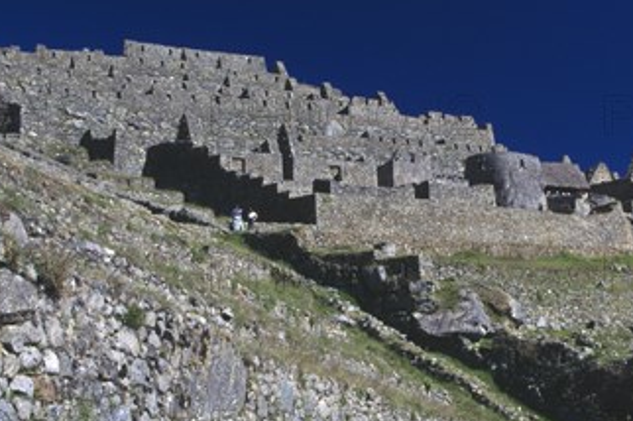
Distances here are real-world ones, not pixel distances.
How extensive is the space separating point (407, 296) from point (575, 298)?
22.7 ft

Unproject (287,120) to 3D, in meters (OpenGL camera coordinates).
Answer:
(-1.20, 3.82, -39.09)

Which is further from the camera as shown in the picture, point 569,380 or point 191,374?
point 569,380

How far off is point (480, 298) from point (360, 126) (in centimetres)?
1958

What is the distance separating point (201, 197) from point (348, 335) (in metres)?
12.9

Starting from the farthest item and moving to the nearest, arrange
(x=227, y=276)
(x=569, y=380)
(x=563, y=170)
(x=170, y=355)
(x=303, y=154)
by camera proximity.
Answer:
1. (x=563, y=170)
2. (x=303, y=154)
3. (x=569, y=380)
4. (x=227, y=276)
5. (x=170, y=355)

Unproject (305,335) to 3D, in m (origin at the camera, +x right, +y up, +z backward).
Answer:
(-0.16, -2.03, -15.07)

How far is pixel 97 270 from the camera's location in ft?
29.9

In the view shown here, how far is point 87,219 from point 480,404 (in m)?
10.1

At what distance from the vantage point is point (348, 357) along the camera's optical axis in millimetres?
16331

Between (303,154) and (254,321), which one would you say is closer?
(254,321)

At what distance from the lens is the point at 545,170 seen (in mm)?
46995

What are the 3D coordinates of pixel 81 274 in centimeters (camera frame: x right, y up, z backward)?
(-212, -57, -856)

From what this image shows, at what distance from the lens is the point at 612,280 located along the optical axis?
28681 millimetres

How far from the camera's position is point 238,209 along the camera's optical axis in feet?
89.5

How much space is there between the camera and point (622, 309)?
27350 mm

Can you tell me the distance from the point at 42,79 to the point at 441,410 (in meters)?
25.2

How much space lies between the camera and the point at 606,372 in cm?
2077

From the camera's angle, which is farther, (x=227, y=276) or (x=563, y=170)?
(x=563, y=170)

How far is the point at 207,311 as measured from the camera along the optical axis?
11196 millimetres

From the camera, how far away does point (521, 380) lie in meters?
21.2

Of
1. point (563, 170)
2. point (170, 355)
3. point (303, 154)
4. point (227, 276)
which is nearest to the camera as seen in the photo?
point (170, 355)

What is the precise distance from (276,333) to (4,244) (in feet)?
18.6
